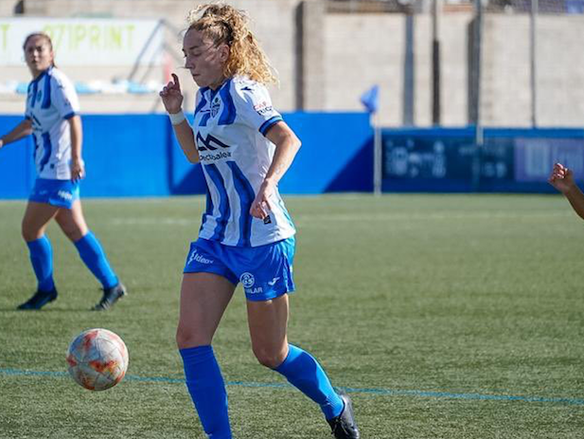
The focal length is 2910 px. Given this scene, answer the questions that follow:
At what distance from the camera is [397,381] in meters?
16.7

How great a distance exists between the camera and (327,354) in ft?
61.5

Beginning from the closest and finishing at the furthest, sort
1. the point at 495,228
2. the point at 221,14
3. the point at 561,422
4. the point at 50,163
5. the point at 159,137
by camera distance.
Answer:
1. the point at 221,14
2. the point at 561,422
3. the point at 50,163
4. the point at 495,228
5. the point at 159,137

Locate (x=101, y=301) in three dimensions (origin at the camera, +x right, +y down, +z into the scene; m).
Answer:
(-1.53, 0.65, 23.38)

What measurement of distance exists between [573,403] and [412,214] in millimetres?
29744

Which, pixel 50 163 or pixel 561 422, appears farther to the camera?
pixel 50 163

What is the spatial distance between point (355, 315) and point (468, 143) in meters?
36.0

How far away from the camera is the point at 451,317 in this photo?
22.3 meters

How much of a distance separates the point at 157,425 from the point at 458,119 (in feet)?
214

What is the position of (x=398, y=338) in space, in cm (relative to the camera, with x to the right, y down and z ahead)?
(73, 83, 2012)

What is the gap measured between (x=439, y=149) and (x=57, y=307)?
36.0 meters

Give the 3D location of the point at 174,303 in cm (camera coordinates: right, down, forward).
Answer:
(-97, 70, 2411)

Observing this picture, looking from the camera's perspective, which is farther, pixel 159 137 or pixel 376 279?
pixel 159 137

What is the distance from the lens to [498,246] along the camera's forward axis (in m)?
34.0

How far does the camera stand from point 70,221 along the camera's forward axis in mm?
23444

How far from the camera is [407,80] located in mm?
78109

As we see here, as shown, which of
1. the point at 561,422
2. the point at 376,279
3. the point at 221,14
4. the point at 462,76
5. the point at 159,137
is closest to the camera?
the point at 221,14

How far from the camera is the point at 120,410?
15.0 meters

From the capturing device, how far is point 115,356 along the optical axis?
13.5m

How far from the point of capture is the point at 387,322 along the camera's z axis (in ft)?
71.5

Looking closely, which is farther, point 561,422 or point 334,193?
point 334,193

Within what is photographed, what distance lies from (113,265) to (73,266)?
441mm

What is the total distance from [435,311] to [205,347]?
36.5 feet
